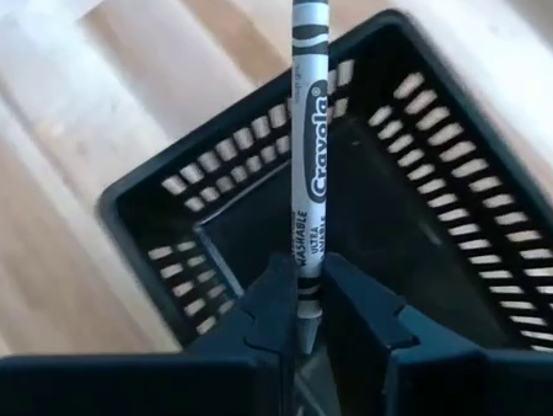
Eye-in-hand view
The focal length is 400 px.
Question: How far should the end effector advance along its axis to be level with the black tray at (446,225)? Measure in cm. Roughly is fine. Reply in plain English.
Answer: 5 cm.

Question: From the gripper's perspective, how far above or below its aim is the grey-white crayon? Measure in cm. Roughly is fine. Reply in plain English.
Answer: 3 cm up in the wrist view.

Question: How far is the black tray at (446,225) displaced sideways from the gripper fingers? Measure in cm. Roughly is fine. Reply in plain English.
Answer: Best guess: 6 cm to the right.

